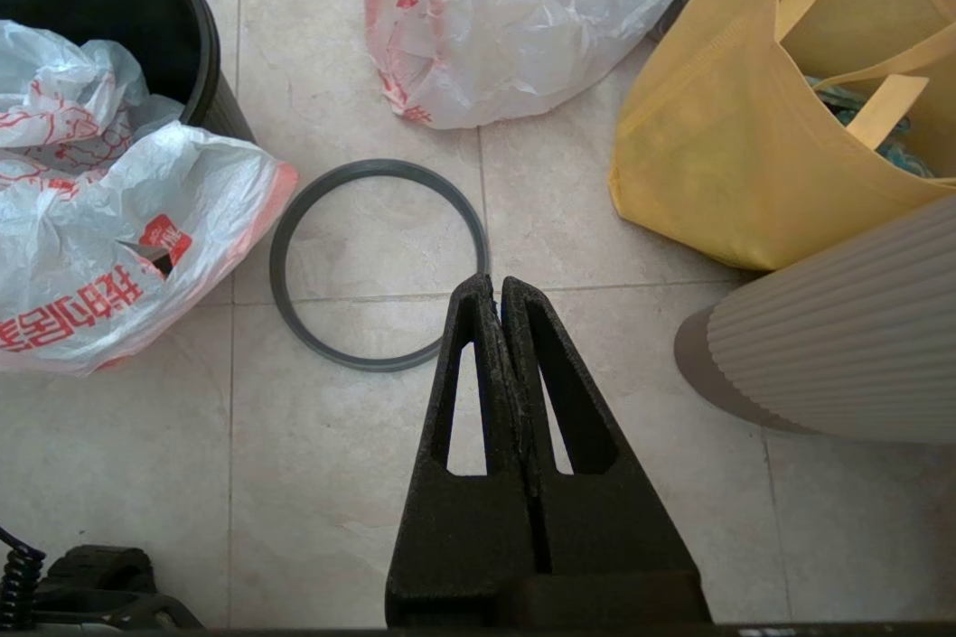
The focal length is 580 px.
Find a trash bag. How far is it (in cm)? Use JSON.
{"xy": [71, 210], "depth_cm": 40.8}
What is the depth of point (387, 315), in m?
0.664
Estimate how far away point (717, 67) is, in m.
0.513
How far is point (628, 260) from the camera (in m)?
0.679
